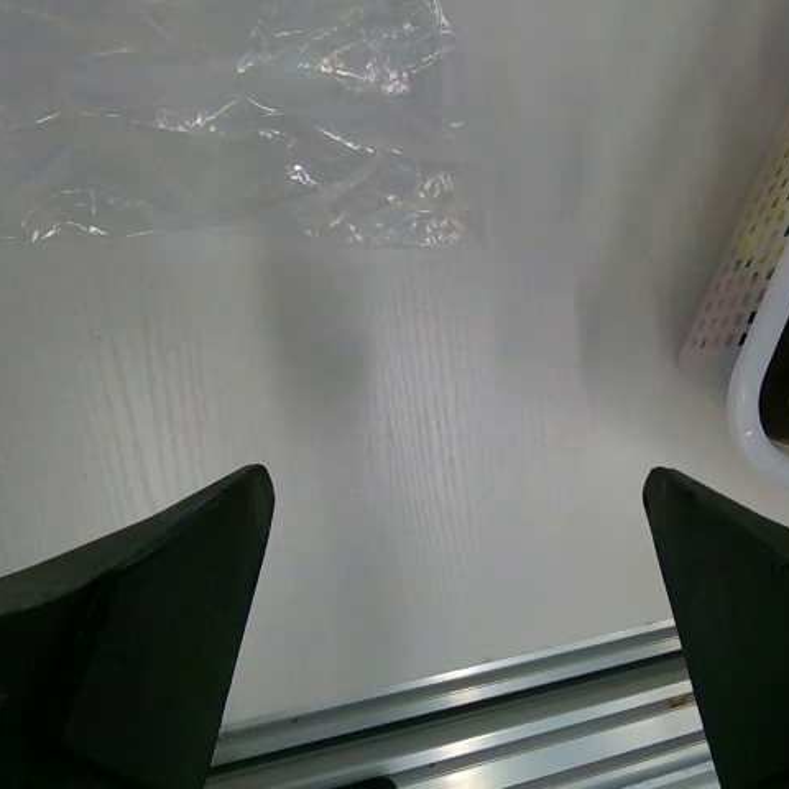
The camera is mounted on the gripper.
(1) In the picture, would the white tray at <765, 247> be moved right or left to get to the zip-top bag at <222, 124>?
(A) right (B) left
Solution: B
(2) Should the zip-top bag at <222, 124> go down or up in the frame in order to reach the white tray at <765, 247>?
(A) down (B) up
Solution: A
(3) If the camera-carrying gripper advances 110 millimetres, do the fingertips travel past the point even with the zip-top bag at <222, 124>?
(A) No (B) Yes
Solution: A
